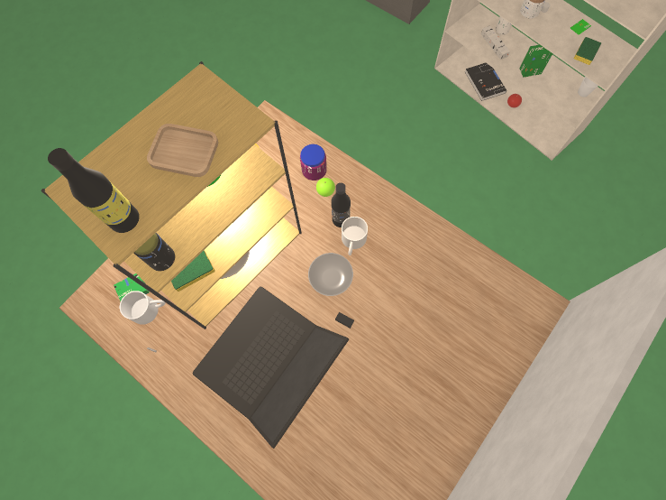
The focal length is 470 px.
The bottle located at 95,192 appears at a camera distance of 0.8 m.
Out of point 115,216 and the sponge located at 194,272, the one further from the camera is the sponge located at 194,272.
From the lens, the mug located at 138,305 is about 1.5 m away.
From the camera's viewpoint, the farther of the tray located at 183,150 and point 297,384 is point 297,384.
